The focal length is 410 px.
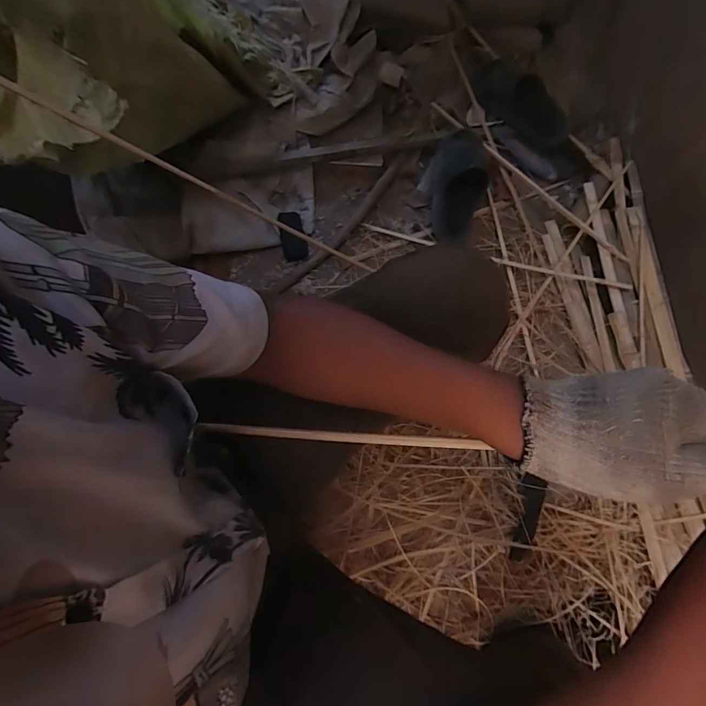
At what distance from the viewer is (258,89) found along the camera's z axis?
33.77 inches

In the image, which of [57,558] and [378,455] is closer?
[57,558]

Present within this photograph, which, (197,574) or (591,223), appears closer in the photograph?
(197,574)

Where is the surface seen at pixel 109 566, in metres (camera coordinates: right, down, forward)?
(-0.112, 0.098, 0.196)

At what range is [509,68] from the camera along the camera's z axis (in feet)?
3.430

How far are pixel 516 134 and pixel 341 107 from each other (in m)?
0.437

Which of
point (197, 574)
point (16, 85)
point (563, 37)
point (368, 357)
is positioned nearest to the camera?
point (197, 574)

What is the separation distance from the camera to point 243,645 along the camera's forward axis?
0.876 ft

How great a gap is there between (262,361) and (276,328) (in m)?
0.029

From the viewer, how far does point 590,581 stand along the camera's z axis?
0.645 meters

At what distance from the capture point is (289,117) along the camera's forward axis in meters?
0.916

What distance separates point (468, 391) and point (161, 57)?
0.622 metres

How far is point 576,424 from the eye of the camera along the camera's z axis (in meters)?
0.235

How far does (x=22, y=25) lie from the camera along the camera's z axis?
458 mm

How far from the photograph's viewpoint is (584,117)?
104.3 centimetres

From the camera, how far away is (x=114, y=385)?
0.239m

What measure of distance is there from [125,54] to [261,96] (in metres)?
0.371

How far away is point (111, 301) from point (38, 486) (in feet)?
0.316

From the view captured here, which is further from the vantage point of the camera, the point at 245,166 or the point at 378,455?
the point at 245,166

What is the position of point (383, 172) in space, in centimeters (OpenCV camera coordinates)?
(7.3, -41.9, 95.3)

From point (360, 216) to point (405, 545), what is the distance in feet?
2.281

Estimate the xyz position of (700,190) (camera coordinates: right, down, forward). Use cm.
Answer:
(65.3, -30.5, 74.4)

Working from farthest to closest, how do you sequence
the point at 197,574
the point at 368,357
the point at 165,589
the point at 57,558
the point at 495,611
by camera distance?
the point at 495,611
the point at 368,357
the point at 197,574
the point at 165,589
the point at 57,558
